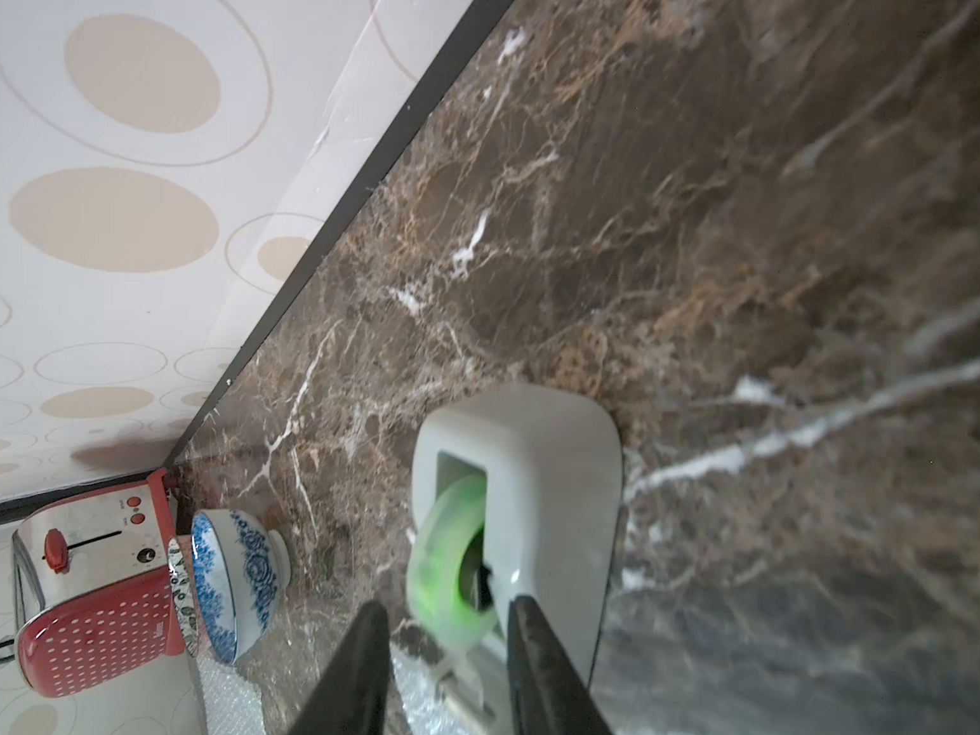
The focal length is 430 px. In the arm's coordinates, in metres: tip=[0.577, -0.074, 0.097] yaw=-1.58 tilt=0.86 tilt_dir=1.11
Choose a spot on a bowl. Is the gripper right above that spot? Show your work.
Bowl: at (244, 572)
Going straight down, the gripper lands at: (552, 555)
Offset right in the image ≈ -0.259 m
Offset up in the image ≈ -0.113 m
Image right, in the arm's axes = (cos(yaw), sin(yaw)) = (cos(-1.58), sin(-1.58)) = (-0.009, -1.000)
Image up, in the arm's axes = (-sin(yaw), cos(yaw)) = (1.000, -0.009)
Move = offset right × image right + offset up × image up = -0.259 × (-0.009, -1.000) + (-0.113) × (1.000, -0.009) = (-0.111, 0.260) m
Target = tip + move = (0.577, -0.074) + (-0.111, 0.260) = (0.466, 0.186) m
Distance to move = √((-0.111)² + 0.260²) = 0.283 m
Lined up (within 0.02 m)? 0.283 ≥ 0.02, so no
